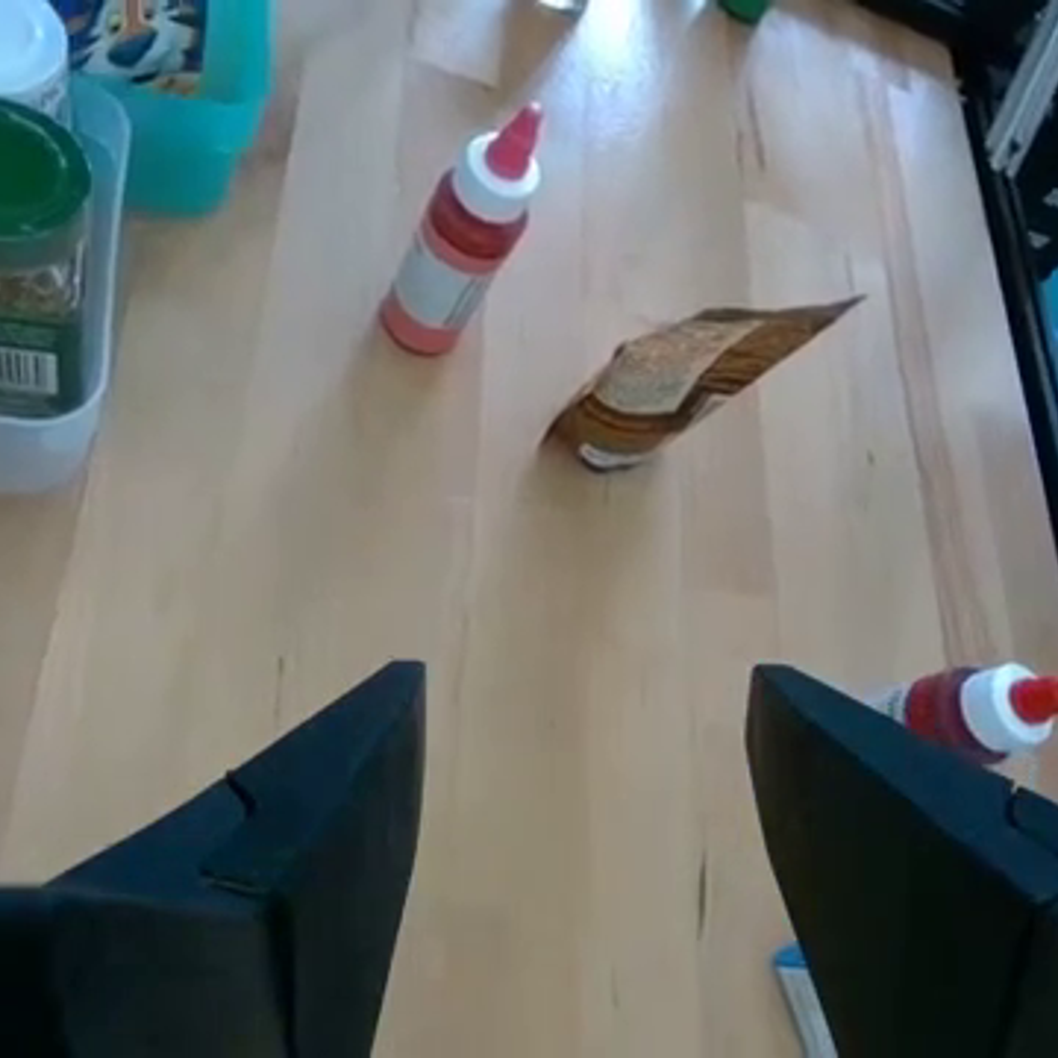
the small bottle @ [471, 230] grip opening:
1.2 inches
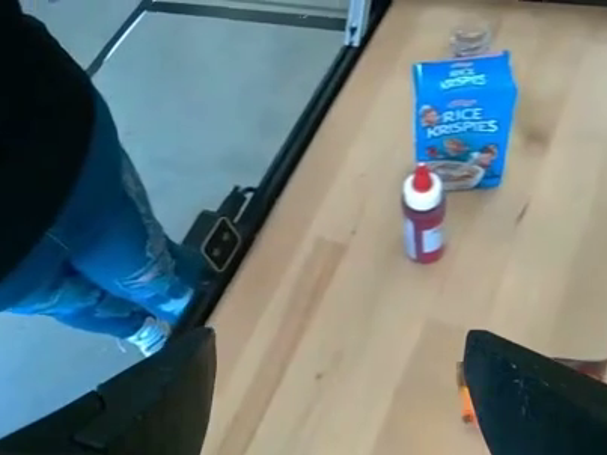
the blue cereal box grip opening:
2.9 inches
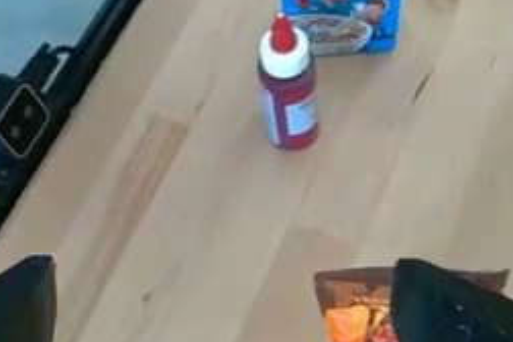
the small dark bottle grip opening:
1.2 inches
